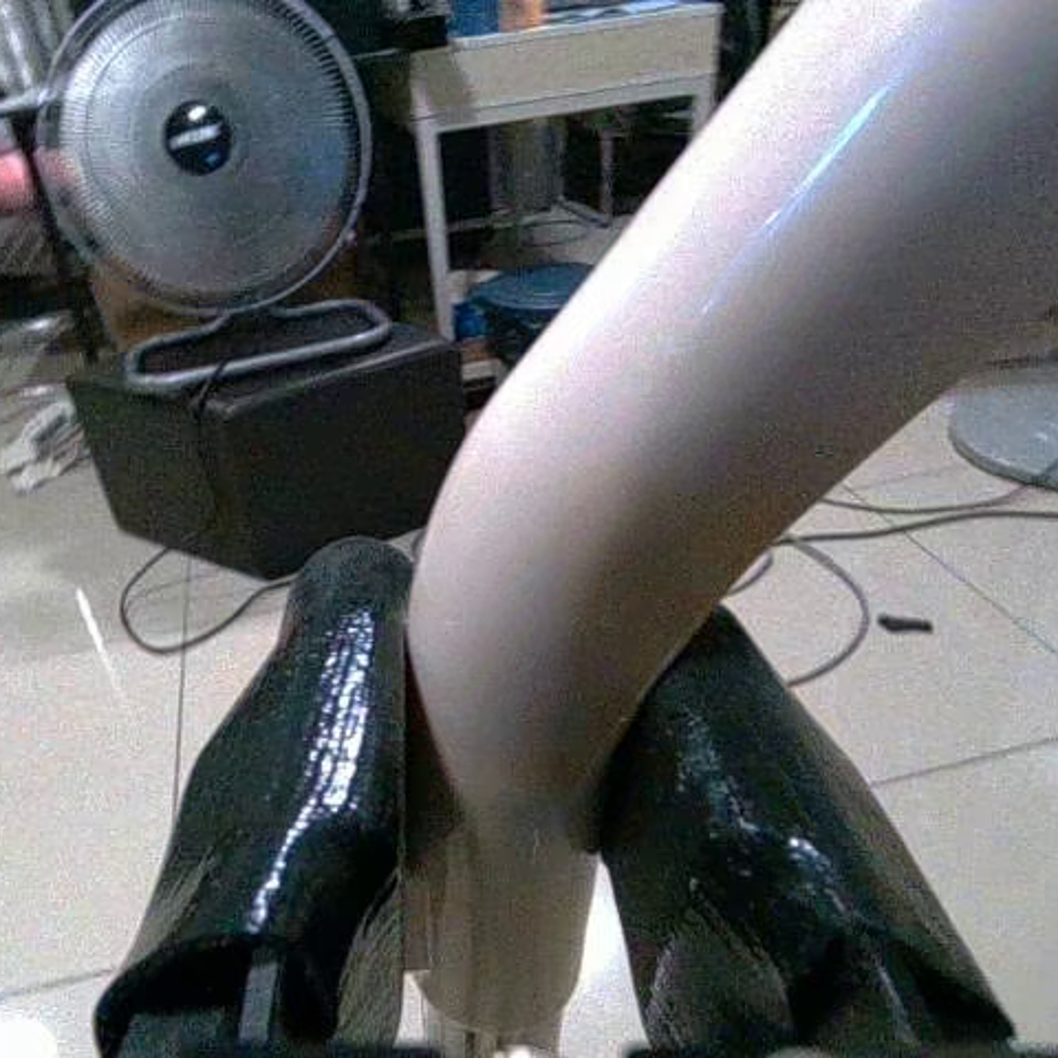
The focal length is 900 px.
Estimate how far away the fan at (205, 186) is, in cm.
118.3
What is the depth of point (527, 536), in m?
0.063
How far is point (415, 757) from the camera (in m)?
0.074
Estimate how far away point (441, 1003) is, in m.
0.100
